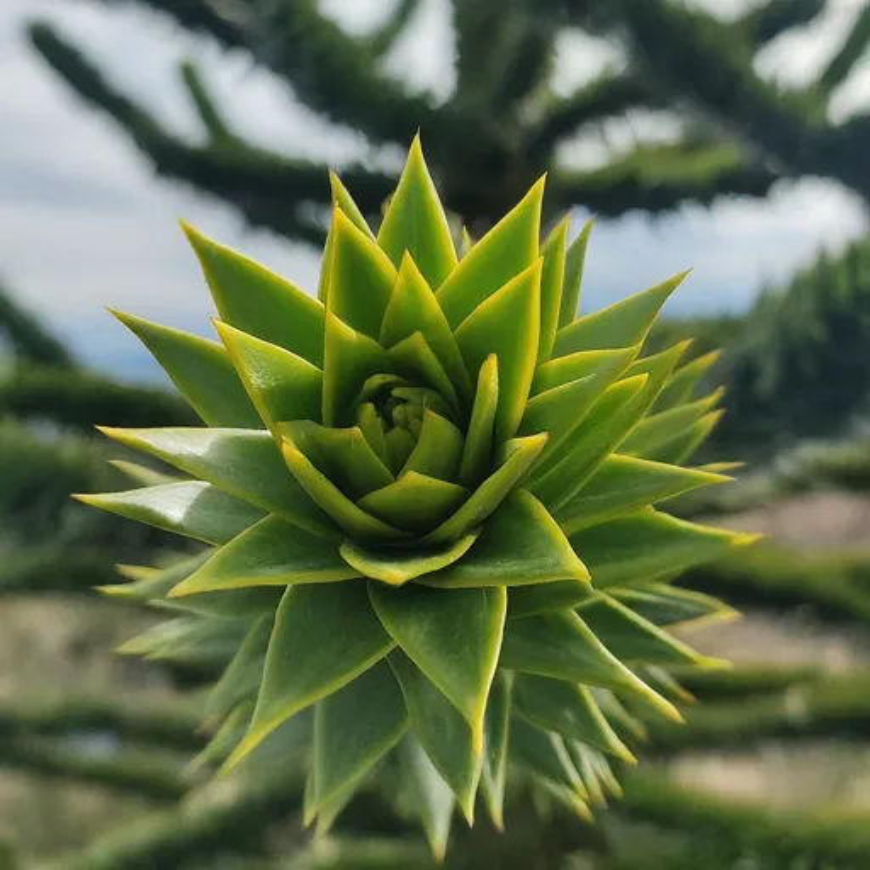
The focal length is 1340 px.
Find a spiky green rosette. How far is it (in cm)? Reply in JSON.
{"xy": [429, 510], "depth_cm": 19.3}
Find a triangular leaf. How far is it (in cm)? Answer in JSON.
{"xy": [233, 468], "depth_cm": 18.8}
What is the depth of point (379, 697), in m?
0.195
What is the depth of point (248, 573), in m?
0.183
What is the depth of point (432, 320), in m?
0.195
